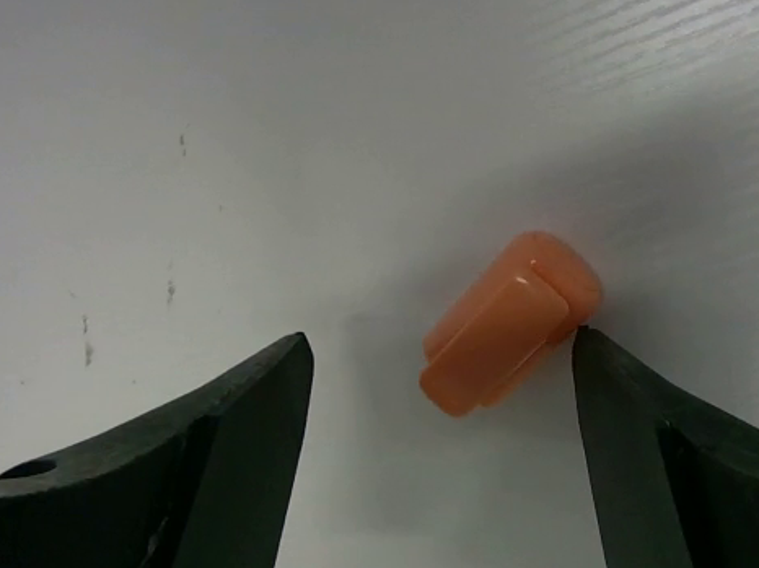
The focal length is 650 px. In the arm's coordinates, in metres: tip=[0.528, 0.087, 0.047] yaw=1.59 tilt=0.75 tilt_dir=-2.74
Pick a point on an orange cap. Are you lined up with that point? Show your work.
Orange cap: pixel (538, 290)
Going straight down, the gripper lands at: (441, 345)
Offset right in the picture ≈ 0.023 m
Offset up in the picture ≈ 0.015 m
Picture right, in the arm's axes = (cos(yaw), sin(yaw)) = (cos(1.59), sin(1.59)) = (-0.019, 1.000)
Picture up, in the arm's axes = (-sin(yaw), cos(yaw)) = (-1.000, -0.019)
Move = offset right × picture right + offset up × picture up = 0.023 × (-0.019, 1.000) + 0.015 × (-1.000, -0.019) = (-0.015, 0.023) m
Goal = tip + move = (0.528, 0.087) + (-0.015, 0.023) = (0.513, 0.110) m
Distance to move = √((-0.015)² + 0.023²) = 0.027 m
Lined up (within 0.02 m)? 0.027 ≥ 0.02, so no
